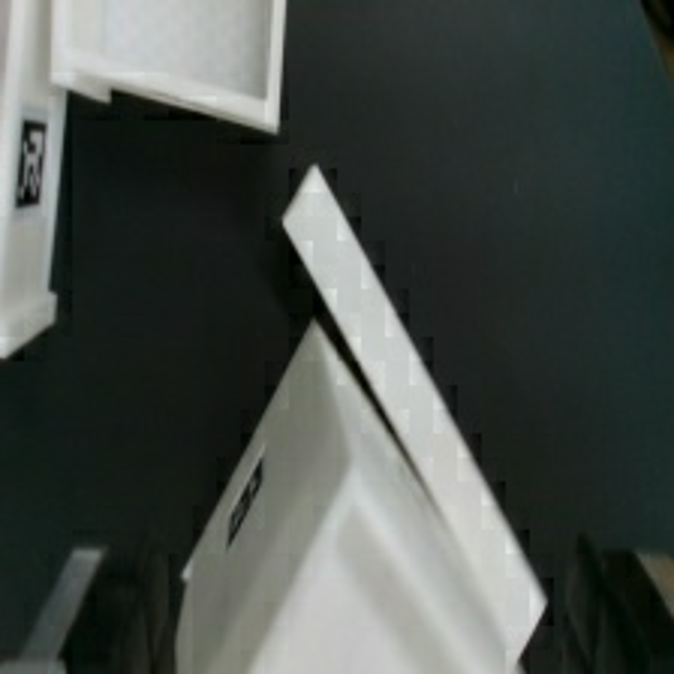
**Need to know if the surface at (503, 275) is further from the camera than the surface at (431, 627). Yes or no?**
Yes

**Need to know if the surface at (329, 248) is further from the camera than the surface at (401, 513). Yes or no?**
Yes

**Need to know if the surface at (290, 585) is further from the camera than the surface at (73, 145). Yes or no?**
No

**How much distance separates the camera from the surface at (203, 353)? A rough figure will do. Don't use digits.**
Twenty-four centimetres

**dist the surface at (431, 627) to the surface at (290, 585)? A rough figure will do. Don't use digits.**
Four centimetres

